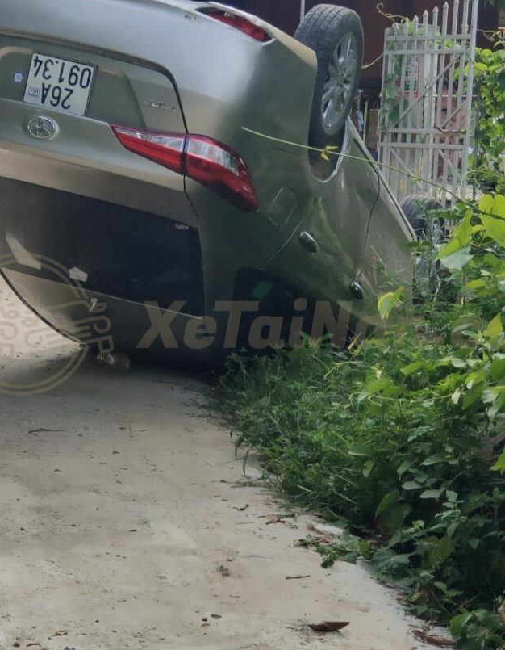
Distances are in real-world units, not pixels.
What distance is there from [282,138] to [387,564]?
7.16ft

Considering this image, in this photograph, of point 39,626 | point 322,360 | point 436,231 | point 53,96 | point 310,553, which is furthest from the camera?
point 436,231

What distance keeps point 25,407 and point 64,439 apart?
52 cm

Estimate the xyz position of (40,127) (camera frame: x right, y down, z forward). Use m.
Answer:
(-0.92, -0.86, 4.72)

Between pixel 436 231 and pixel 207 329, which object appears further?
pixel 436 231

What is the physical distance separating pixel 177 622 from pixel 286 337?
9.20 ft

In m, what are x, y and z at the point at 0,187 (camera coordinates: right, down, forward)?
(-1.19, -0.65, 5.16)

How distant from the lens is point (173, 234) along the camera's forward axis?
16.2ft

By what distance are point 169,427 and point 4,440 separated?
0.79 meters

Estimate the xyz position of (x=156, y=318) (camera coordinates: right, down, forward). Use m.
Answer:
(-0.48, -0.03, 5.38)

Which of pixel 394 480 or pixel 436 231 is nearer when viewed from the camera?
pixel 394 480

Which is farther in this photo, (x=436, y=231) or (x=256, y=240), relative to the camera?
(x=436, y=231)

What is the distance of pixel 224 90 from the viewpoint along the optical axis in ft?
15.4

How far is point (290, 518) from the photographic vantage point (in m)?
4.09

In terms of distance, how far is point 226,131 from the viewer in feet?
15.5

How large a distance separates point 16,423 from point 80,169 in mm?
1180

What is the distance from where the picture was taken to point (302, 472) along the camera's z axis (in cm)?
440

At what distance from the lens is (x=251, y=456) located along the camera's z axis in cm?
477

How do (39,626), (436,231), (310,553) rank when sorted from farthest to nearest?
(436,231)
(310,553)
(39,626)

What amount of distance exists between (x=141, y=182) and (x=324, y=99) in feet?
3.98

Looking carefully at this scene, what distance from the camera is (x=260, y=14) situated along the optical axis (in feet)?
68.8

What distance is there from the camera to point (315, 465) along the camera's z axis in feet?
14.3

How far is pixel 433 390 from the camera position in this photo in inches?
162
